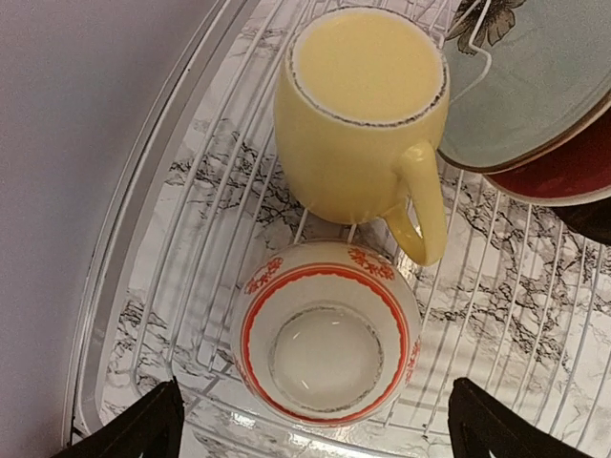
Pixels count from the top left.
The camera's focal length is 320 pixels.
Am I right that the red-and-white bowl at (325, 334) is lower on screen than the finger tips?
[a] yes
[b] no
b
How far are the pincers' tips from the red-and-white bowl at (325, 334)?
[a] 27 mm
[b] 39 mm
b
